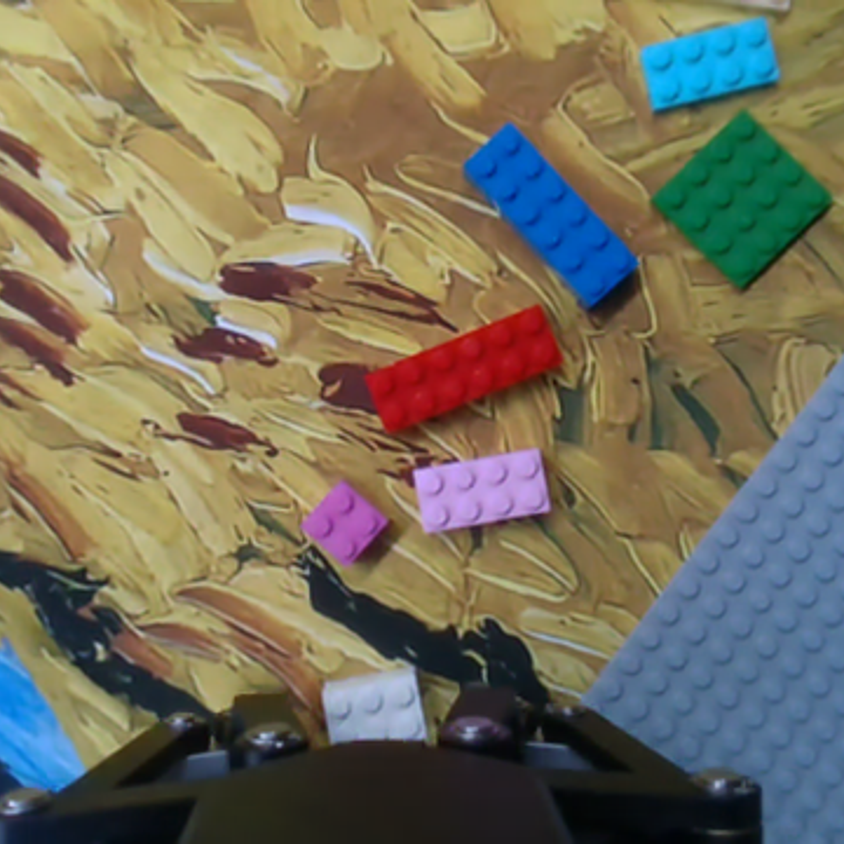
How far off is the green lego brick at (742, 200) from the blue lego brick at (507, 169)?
Around 5.9 centimeters

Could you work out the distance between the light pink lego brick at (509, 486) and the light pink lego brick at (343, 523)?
Around 4.2 centimeters

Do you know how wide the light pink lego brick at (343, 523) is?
Around 1.6 centimeters

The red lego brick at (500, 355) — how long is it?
Around 4.7 centimeters

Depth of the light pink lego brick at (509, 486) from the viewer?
Around 26.0 centimeters

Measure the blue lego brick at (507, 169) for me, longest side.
Around 4.7 centimeters

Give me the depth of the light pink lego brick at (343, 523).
Around 26.2 centimeters

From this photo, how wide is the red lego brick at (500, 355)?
Around 1.6 centimeters

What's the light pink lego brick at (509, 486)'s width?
Around 1.6 centimeters

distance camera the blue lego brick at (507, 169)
Around 26.2 centimeters

